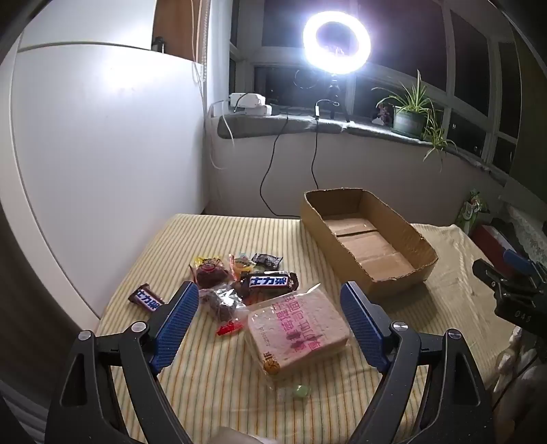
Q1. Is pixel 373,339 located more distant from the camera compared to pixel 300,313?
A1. no

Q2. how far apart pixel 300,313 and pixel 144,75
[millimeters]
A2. 487 millimetres

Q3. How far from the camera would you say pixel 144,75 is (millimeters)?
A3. 275 millimetres

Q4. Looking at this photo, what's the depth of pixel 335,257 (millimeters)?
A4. 316 millimetres

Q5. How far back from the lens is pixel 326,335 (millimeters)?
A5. 201 millimetres

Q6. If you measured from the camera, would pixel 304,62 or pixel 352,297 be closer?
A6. pixel 352,297

